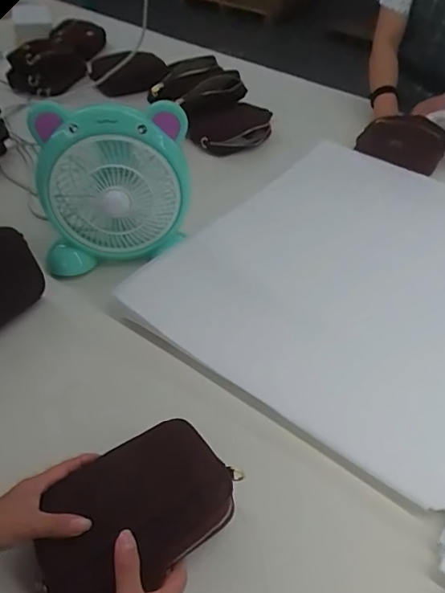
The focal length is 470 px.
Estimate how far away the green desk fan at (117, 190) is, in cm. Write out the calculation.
Edge pixels: (85, 106), (85, 274)
Actual size ≈ 25.7 cm
Size in pixels = 274 − 106 = 168 px
Depth = focal length × actual size / size in pixels = 470 × 25.7 / 168 = 71.9 cm
